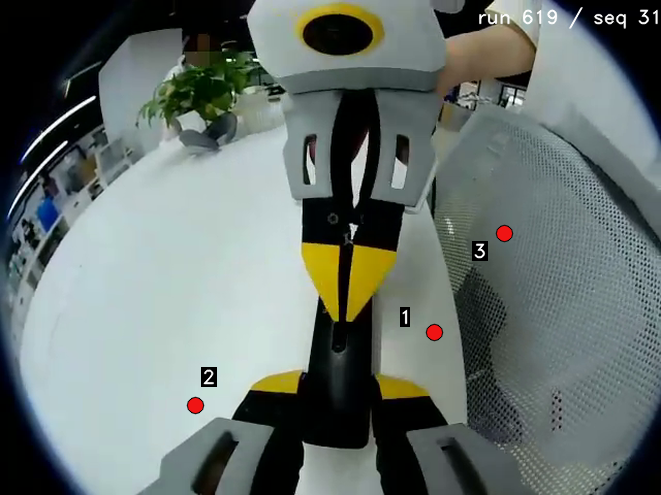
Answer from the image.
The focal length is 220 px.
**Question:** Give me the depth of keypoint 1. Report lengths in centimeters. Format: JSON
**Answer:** {"result_cm": 14.9}

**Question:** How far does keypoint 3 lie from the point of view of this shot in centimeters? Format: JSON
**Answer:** {"result_cm": 17.8}

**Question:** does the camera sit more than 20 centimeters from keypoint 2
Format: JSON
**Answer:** {"result": false}

